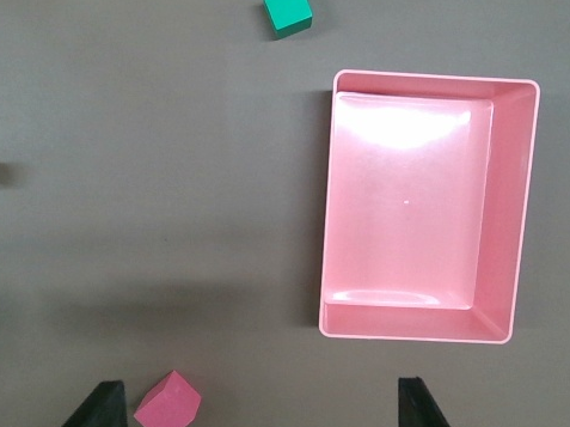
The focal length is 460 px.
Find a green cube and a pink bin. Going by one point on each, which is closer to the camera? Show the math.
Green cube: at (286, 2), depth ≈ 56.6 cm
Pink bin: at (429, 170), depth ≈ 64.1 cm
Comparison: 56.6 < 64.1
Closer: green cube
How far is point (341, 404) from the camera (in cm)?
69.2
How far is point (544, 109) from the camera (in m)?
0.632
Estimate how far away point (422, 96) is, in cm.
62.2
